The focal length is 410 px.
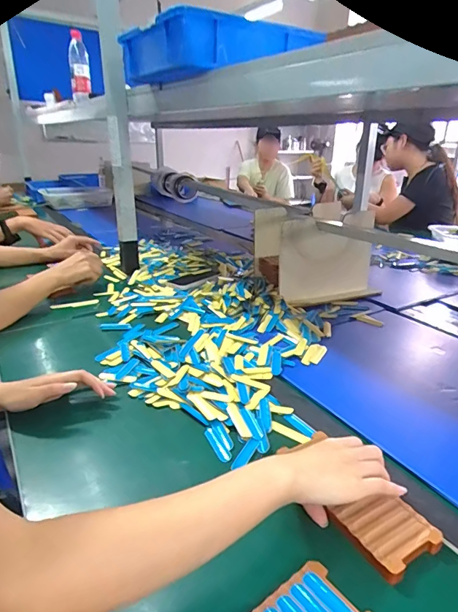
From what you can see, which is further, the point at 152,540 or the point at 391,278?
the point at 391,278

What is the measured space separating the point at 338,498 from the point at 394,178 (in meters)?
2.494

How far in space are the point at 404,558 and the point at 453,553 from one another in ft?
0.185

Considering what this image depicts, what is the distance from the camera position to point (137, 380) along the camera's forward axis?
2.221ft

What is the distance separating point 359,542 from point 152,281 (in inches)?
34.32

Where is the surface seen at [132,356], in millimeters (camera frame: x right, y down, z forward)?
(-178, 94, 756)

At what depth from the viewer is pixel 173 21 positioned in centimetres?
65.3

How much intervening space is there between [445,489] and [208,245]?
125.0 centimetres

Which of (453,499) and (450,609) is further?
(453,499)

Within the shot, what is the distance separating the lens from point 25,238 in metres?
1.847

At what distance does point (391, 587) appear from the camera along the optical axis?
365mm

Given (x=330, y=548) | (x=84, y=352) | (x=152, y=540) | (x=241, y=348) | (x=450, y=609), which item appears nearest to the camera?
(x=152, y=540)

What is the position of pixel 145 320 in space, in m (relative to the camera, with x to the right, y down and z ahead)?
(-0.187, 0.034, 0.919)

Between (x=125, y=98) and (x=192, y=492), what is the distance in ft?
3.315

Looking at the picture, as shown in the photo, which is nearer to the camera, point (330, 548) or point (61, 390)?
point (330, 548)

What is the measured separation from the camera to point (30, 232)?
179.7 centimetres

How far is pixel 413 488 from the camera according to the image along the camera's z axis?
1.501 feet

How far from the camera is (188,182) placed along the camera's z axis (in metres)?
2.118

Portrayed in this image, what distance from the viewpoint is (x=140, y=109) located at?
41.28 inches

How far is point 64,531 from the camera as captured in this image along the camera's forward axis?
283 millimetres

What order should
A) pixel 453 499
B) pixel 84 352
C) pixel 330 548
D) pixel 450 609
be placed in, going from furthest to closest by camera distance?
pixel 84 352
pixel 453 499
pixel 330 548
pixel 450 609

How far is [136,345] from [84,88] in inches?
50.82

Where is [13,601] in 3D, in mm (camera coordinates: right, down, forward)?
(-134, 184, 255)
